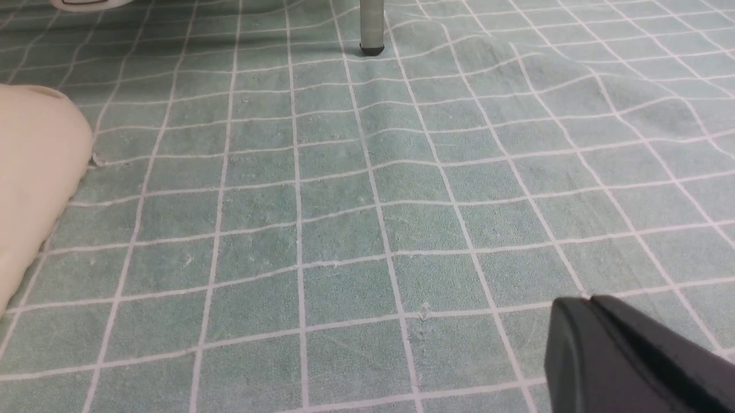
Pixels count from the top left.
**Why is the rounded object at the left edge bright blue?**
It isn't blue; it's a pale cream colour.

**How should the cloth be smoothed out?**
Pull its edges gently outward

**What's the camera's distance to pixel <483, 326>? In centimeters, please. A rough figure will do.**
26 centimeters.

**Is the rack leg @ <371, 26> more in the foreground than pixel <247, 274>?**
No.

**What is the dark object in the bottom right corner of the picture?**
Probably part of the gripper

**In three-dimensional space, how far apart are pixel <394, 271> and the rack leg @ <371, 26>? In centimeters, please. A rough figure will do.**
26 centimeters.

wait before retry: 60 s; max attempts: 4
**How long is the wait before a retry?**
The wait before a retry is 60 seconds.

